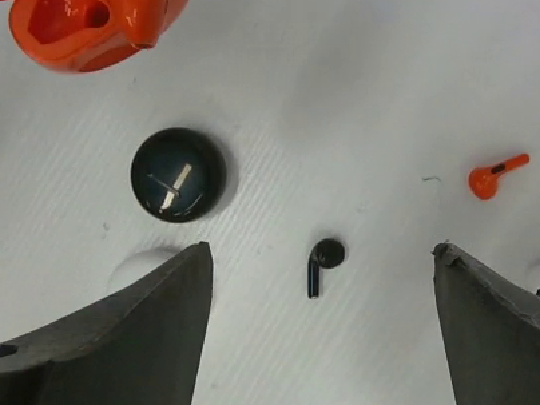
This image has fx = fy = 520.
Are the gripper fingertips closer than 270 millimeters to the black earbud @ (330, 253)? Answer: Yes
